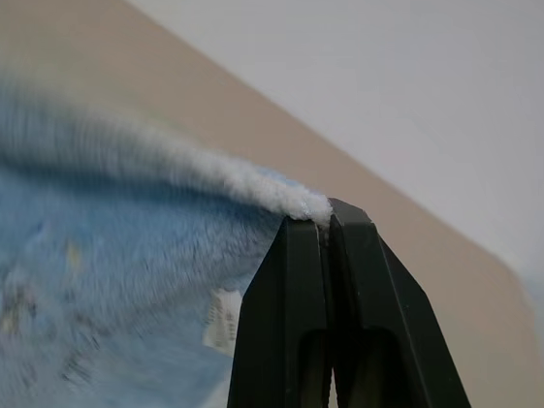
Question: Now determine: the point at (x=233, y=230) or the point at (x=308, y=253), which is farther from the camera?
Answer: point at (x=233, y=230)

Question: what is distance of the point at (x=340, y=264) to the camera
Answer in inches. Round it. Digits only.
Answer: 3

Question: What is the distance between the camera and the point at (x=322, y=208)? Answer in inches. Round it. Digits only.
Answer: 3

Question: What's the distance to the point at (x=316, y=275) from the camera position? Answer in inches. Round it. Digits only.
Answer: 3

Question: What's the distance from my viewpoint to the point at (x=362, y=263)? Answer in inches. Round it. Digits only.
Answer: 3

Question: Is the point at (x=432, y=317) in excess of 4 in from the lens? Return a boolean.
Answer: False

